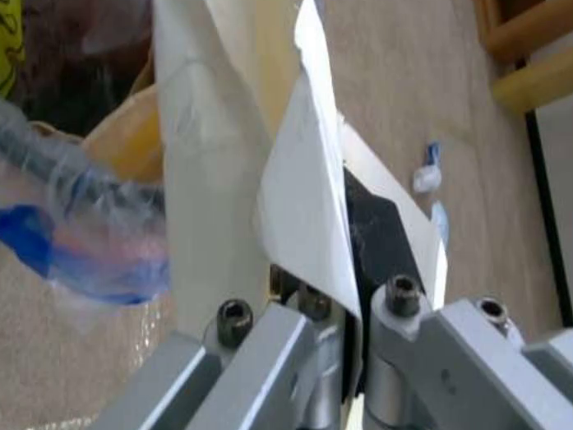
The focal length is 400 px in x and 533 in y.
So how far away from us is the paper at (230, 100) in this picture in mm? about 140 mm
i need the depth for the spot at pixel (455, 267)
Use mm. about 1197 mm
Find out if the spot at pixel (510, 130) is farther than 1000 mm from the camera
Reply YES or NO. YES
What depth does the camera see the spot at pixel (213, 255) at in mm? about 138 mm
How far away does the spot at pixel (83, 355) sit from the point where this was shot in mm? about 502 mm
